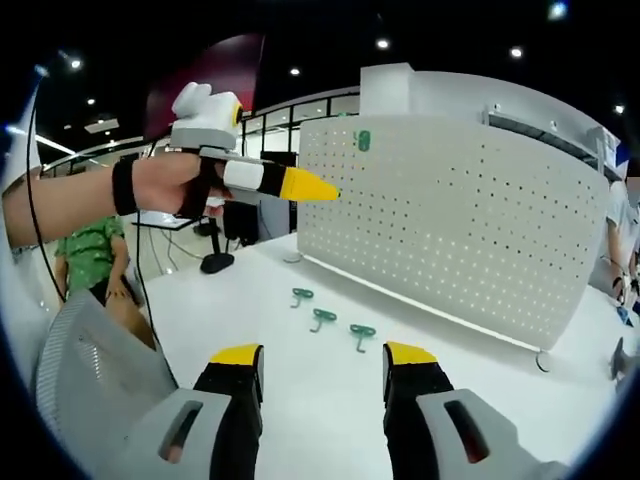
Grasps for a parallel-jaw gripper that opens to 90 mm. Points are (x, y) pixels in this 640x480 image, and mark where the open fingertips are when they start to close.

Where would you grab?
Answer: [[338, 329], [385, 334]]

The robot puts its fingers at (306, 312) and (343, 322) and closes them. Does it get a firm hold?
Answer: Yes

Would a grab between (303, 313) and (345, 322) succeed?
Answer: Yes

